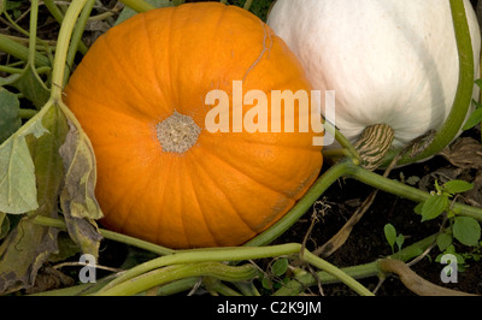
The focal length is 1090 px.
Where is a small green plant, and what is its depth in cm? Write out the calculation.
Position in the image: (445, 206)
Opposite edges: (435, 182), (476, 244)
Size in pixels = sqrt((476 - 435)^2 + (244 - 182)^2) = 74 px
Physical size ≈ 8.9 cm
Depth = focal length * physical size / size in pixels = 1090 * 8.9 / 74 = 131.1 cm
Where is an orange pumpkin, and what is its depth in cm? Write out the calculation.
Position in the image: (176, 132)
Opposite edges: (137, 15), (246, 238)
Size in pixels = sqrt((246 - 137)^2 + (238 - 15)^2) = 248 px
Physical size ≈ 28.9 cm
Depth = focal length * physical size / size in pixels = 1090 * 28.9 / 248 = 127.0 cm
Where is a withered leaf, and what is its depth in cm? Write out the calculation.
Position in the image: (80, 191)
Opposite edges: (71, 122), (87, 253)
Size in pixels = sqrt((87 - 71)^2 + (253 - 122)^2) = 132 px
Physical size ≈ 14.2 cm
Depth = focal length * physical size / size in pixels = 1090 * 14.2 / 132 = 117.3 cm
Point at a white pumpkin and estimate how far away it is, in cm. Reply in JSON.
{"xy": [376, 43], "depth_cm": 131.3}
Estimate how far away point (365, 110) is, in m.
1.32
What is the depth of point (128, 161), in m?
1.26
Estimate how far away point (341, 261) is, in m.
1.40
